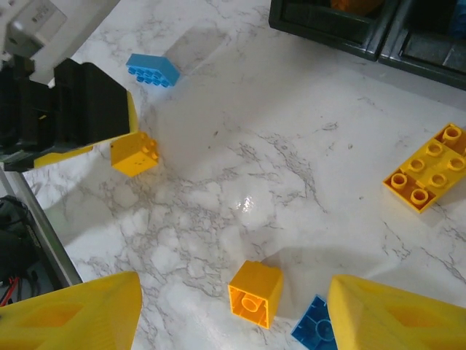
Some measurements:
which one's closer to the fingertips, the small yellow lego at pixel (255, 294) or the light blue lego at pixel (153, 70)? small yellow lego
I need the small yellow lego at pixel (255, 294) at the flat yellow lego plate at pixel (429, 166). Do I move it left or right in the picture? right
If the light blue lego at pixel (153, 70) stays put, does the flat yellow lego plate at pixel (429, 166) need a nudge closer to the camera or farther from the camera to meet it? farther
